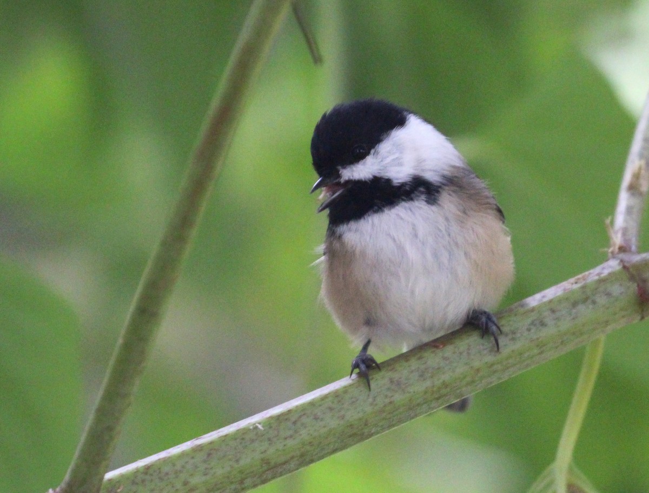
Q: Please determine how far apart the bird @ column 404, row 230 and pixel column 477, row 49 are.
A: 1.9 in
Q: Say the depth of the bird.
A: 10.8 in
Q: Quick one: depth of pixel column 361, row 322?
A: 11.3 in
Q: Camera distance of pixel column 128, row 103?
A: 9.9 in
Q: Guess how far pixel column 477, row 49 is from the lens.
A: 10.1 in
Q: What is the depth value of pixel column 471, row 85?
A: 10.0 in
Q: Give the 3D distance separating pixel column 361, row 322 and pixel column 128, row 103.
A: 3.3 in
